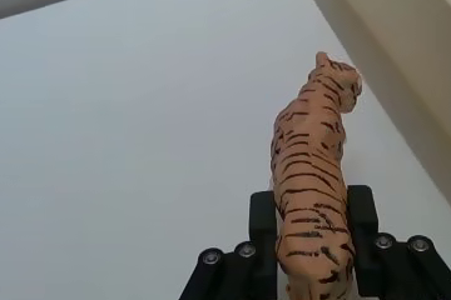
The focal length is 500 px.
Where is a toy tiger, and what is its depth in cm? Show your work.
Location: (313, 175)
Edge pixels: (272, 179), (344, 182)
Span in the image = sqrt((344 - 272)**2 + (182 - 179)**2) = 72 px
Actual span ~ 2.5 cm
Depth = focal length * actual span / span in the image = 500 * 2.5 / 72 = 17.4 cm
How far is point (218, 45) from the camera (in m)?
0.269
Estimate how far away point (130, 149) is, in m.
0.229
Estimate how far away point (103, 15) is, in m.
0.279
